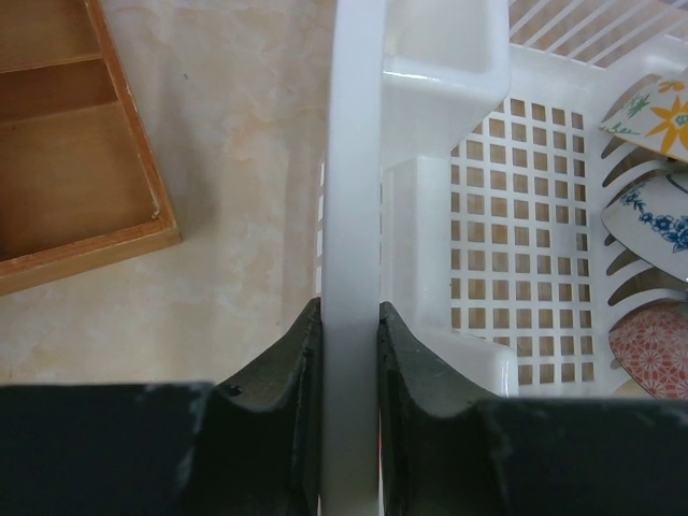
Gripper needs to go left or right to reach the bowl at <646, 219>?
Right

how far is the hand from the dish rack at <496, 235> at the finger tips
[m]
Approx. 0.182 m

Forward gap along the approach axis between gripper tips and the bowl at <646, 219>, in m?
Approx. 0.097 m

